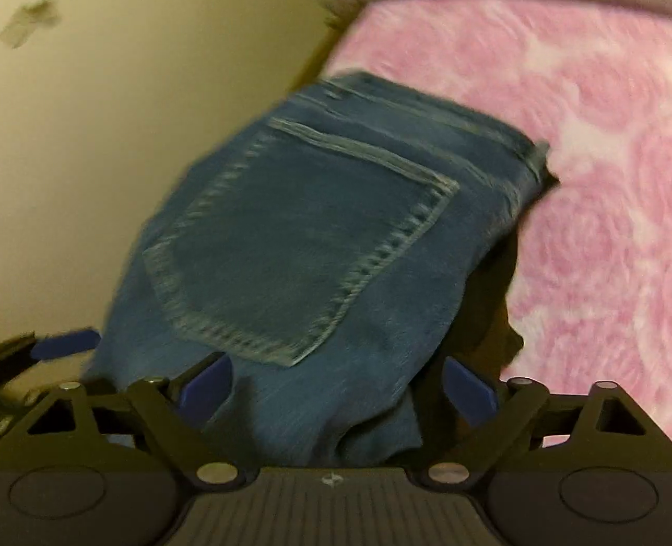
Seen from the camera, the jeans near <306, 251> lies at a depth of 208 mm.
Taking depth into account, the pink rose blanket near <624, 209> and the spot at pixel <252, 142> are 307 mm apart.
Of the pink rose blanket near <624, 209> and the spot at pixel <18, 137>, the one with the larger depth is the spot at pixel <18, 137>.
